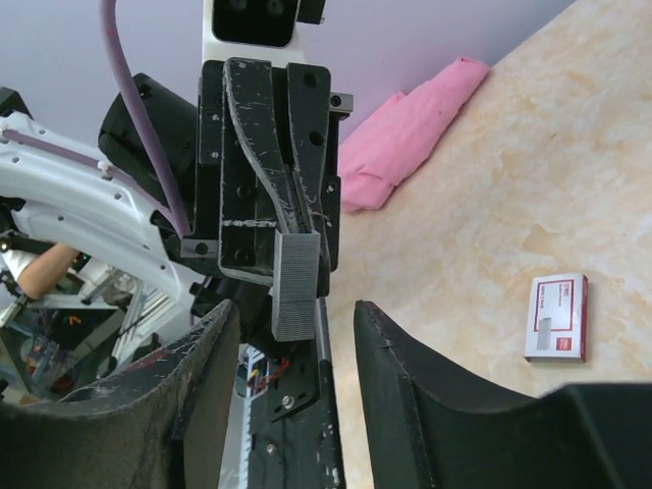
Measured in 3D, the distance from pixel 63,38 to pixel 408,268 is 0.584 m.
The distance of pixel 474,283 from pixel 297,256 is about 0.319 m.
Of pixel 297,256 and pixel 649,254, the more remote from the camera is pixel 649,254.
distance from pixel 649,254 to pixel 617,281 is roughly 0.029 m
